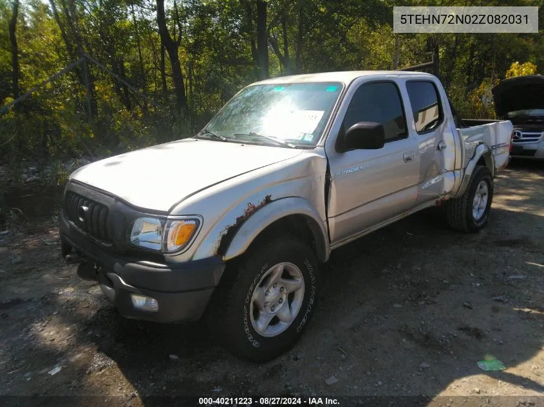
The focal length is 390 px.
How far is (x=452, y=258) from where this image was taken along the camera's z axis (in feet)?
13.9

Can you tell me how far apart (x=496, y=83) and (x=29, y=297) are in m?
13.9

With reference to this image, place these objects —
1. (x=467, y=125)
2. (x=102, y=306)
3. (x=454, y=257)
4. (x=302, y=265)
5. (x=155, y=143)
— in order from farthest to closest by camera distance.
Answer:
(x=155, y=143) > (x=467, y=125) > (x=454, y=257) > (x=102, y=306) > (x=302, y=265)

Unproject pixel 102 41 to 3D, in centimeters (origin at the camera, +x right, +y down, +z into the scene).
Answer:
(-540, -518, 1252)

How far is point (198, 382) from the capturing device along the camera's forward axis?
2.46 meters

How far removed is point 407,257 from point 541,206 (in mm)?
3159

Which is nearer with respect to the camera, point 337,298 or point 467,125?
point 337,298

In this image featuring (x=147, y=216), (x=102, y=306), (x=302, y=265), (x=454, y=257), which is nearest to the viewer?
(x=147, y=216)

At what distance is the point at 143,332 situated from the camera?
297cm

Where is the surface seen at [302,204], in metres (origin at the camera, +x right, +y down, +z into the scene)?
(0.21, 0.00, 2.70)

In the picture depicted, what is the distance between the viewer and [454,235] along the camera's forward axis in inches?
194

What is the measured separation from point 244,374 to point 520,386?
5.55 feet

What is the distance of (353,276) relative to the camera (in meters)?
3.88

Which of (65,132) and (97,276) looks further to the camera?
(65,132)

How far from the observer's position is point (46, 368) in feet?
8.51

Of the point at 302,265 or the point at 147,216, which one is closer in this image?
the point at 147,216

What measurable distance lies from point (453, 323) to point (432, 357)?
0.52 metres

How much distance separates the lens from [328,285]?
3.70 meters

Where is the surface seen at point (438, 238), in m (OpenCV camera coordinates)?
(2.05, 0.43, 4.83)

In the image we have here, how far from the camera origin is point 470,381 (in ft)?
7.97

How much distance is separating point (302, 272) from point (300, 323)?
0.38 m

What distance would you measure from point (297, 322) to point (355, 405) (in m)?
0.67

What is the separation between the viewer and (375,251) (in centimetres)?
445
